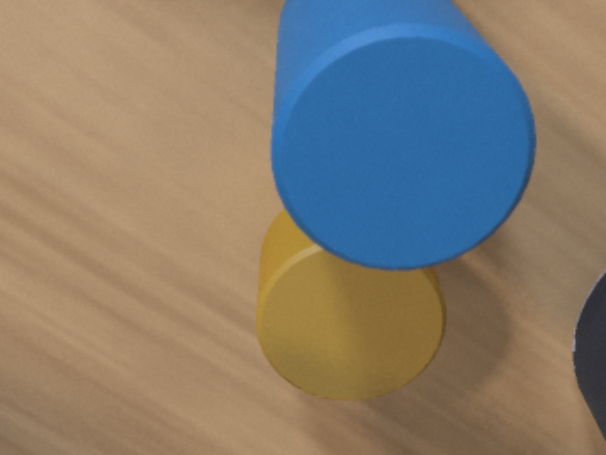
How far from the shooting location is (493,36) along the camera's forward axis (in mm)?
168

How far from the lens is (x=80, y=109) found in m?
0.17

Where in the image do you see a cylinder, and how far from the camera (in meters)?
(392, 117), 0.106 meters

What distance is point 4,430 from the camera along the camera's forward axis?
0.21m

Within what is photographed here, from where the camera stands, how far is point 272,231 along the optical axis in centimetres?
18.0

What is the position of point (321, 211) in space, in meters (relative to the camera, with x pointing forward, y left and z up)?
(0.112, -0.002, 0.002)

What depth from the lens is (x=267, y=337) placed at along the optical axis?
16.8cm

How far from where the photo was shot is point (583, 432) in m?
0.21

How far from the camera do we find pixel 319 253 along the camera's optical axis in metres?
0.16

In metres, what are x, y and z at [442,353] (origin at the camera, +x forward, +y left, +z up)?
(0.202, -0.033, -0.029)

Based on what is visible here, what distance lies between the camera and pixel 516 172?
0.11 metres
